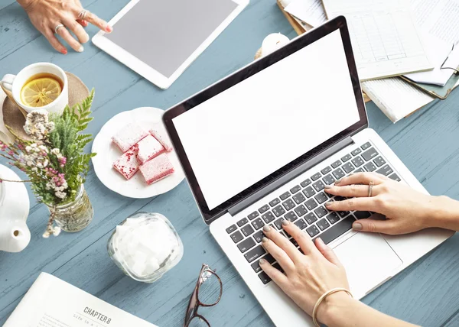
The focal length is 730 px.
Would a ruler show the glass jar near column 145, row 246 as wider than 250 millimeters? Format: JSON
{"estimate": false}
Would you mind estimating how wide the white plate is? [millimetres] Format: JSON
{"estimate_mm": 141}
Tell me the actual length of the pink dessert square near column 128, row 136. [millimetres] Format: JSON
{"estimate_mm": 50}
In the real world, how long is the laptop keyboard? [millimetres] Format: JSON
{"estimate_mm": 269}
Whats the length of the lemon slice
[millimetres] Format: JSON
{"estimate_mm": 65}
